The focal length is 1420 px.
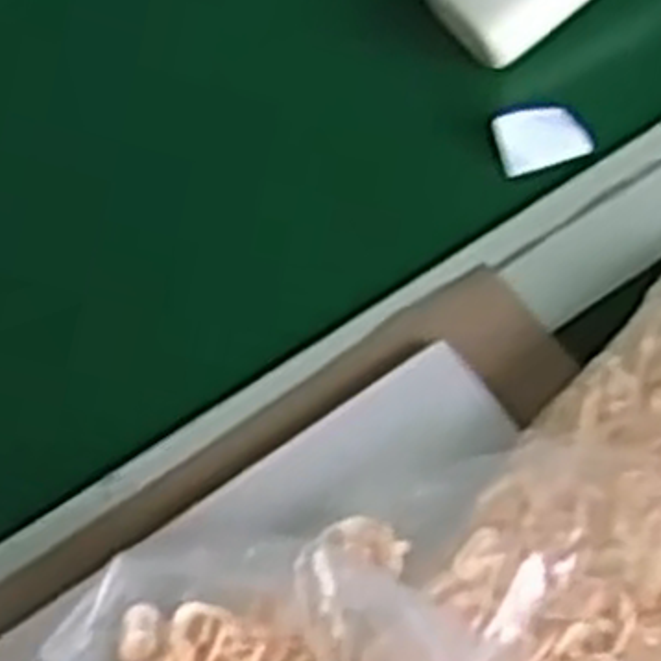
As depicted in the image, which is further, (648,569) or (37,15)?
(37,15)

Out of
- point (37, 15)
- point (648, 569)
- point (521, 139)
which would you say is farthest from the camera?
point (37, 15)

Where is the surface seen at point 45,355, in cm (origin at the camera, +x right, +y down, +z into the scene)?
(-10.7, 0.9, 54.6)

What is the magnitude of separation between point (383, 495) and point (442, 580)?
0.033 meters

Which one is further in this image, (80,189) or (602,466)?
(80,189)

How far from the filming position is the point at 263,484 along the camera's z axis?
1.352 ft

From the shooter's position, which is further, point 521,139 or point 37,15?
point 37,15

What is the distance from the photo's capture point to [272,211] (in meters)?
0.569

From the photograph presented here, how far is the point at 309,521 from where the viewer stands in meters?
0.407

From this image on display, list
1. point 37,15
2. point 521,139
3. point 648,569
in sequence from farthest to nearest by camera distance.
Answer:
point 37,15 → point 521,139 → point 648,569

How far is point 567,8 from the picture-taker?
0.491 meters

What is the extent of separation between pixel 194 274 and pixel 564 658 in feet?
0.807

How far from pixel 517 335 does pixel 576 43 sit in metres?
0.135

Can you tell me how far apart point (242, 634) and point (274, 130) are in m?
0.236

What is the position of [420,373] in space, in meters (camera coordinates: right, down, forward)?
(0.027, 0.013, 0.430)

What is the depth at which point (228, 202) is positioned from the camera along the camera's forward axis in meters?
0.568

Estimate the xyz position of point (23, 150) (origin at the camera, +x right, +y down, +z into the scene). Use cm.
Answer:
(-11.3, -6.6, 53.7)

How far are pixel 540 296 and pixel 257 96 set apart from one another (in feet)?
0.549

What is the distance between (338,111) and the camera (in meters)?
0.555

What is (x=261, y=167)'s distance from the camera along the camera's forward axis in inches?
22.36

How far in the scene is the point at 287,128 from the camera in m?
0.562

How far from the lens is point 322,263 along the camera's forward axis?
561 mm

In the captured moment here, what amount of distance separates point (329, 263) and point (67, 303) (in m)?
0.101
